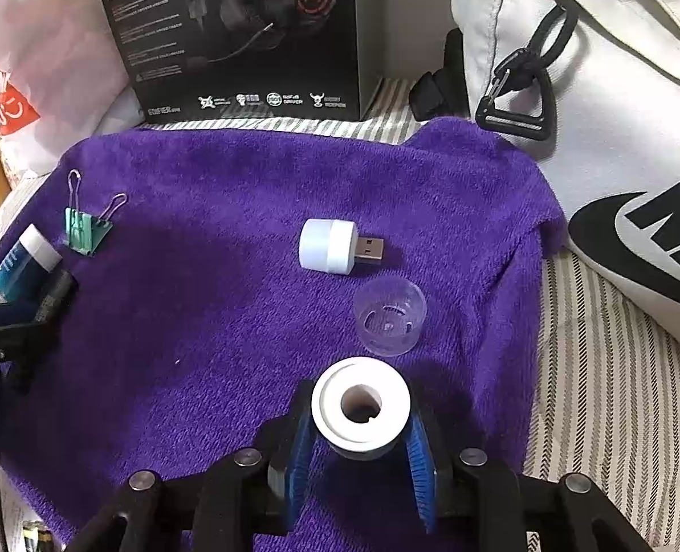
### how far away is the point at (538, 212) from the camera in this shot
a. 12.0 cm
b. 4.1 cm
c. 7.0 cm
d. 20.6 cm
a. 12.0 cm

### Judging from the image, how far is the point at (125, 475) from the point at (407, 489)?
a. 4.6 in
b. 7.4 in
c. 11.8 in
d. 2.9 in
a. 4.6 in

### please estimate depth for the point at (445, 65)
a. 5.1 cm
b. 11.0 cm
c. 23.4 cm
c. 23.4 cm

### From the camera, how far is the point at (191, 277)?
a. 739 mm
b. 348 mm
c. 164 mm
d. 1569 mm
c. 164 mm

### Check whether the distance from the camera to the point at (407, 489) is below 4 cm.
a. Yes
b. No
b. No

